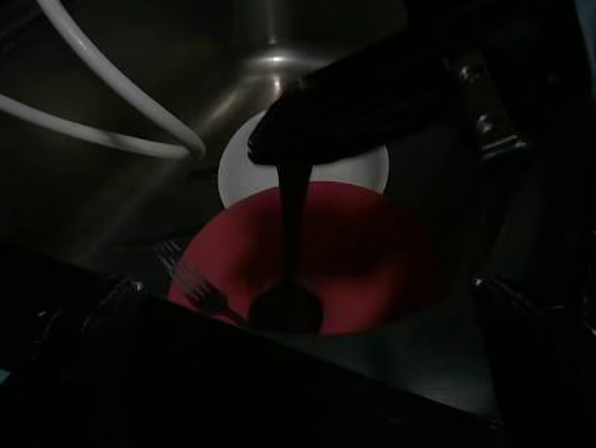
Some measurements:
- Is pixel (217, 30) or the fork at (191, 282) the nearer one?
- the fork at (191, 282)
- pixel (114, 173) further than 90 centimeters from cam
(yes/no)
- no
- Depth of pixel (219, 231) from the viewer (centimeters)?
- 36.9 centimeters
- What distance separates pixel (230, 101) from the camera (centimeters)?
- 52.4 centimeters
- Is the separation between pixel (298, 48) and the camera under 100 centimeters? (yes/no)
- yes
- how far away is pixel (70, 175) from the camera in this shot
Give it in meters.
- 0.391 meters
